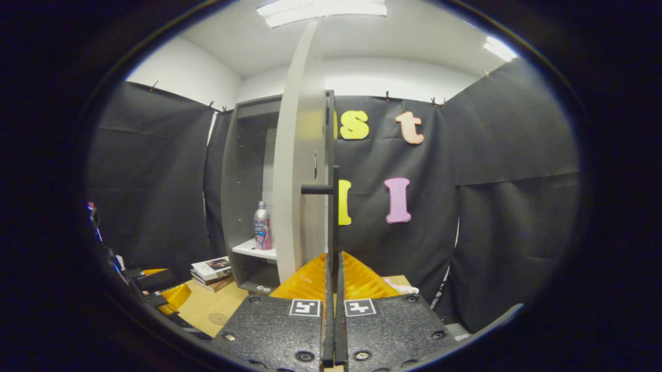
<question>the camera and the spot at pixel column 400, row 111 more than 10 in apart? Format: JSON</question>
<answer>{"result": true}</answer>
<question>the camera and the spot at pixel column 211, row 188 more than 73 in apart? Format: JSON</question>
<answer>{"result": false}</answer>
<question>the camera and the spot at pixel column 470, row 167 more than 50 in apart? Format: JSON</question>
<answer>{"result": false}</answer>
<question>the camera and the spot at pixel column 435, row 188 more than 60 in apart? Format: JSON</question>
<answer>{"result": false}</answer>
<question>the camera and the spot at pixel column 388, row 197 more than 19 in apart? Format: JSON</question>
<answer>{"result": true}</answer>
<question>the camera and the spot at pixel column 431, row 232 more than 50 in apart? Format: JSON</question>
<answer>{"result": false}</answer>
